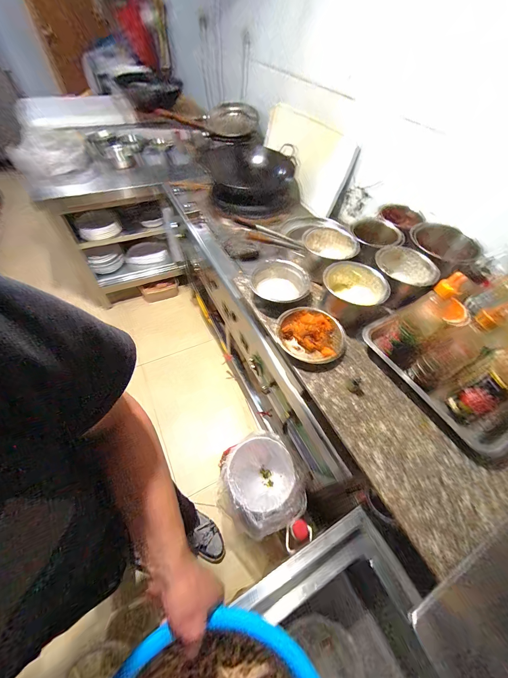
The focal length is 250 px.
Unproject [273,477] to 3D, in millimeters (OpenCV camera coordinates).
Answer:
(89, 613, 1118)

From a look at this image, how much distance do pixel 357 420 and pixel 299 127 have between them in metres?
1.645

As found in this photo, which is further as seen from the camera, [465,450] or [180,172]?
[180,172]

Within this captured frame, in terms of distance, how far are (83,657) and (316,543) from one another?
0.671 meters

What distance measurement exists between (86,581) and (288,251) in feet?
3.376

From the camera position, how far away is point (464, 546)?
0.415 meters

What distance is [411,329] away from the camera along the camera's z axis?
1.836ft

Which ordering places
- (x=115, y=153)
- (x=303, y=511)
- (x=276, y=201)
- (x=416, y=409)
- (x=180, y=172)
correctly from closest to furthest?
(x=416, y=409)
(x=303, y=511)
(x=276, y=201)
(x=115, y=153)
(x=180, y=172)

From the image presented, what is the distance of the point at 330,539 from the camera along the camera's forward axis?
0.537 meters

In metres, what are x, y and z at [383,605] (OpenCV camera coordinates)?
(0.330, 0.676, 0.640)

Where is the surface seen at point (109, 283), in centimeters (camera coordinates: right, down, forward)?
(-113.1, -43.3, 196.5)

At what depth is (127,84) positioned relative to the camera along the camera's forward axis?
6.449 feet

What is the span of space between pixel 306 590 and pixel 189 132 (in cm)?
228.5

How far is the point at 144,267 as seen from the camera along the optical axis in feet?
6.648

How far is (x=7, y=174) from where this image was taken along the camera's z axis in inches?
55.42

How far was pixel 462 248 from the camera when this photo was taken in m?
0.774

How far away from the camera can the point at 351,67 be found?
1.295 m

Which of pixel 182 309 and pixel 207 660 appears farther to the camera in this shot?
pixel 182 309

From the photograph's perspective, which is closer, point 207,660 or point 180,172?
point 207,660

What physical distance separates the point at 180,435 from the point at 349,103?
7.577 feet

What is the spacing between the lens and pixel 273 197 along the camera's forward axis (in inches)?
51.46

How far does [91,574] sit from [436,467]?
60.2 centimetres

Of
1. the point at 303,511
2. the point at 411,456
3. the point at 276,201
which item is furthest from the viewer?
the point at 276,201
